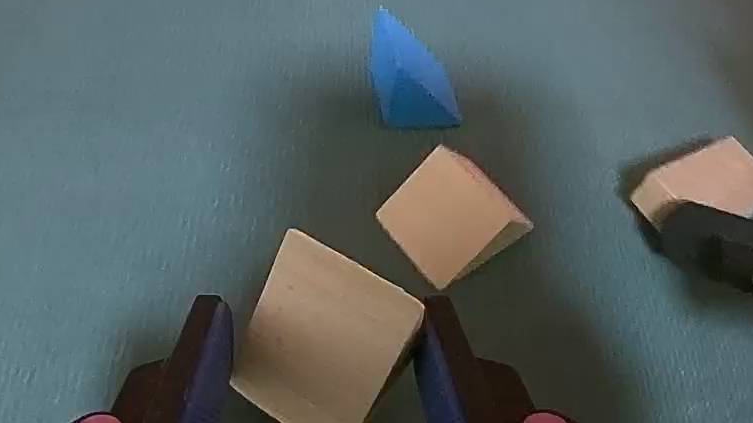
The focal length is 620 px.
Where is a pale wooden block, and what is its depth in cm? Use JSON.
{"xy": [332, 330], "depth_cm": 11.2}
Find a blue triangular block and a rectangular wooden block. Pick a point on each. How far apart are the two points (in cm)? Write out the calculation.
Blue triangular block: pixel (415, 95), depth ~ 18.6 cm
Rectangular wooden block: pixel (721, 176), depth ~ 17.4 cm
Offset in the image plane ~ 10.6 cm
Depth offset = 18.6 - 17.4 = 1.2 cm
Straight-line distance = sqrt(offset in the image plane**2 + depth offset**2) = sqrt(10.6**2 + 1.2**2) = 10.7 cm
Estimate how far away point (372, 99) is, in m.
0.206
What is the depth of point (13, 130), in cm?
18.1
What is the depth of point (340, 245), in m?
0.165
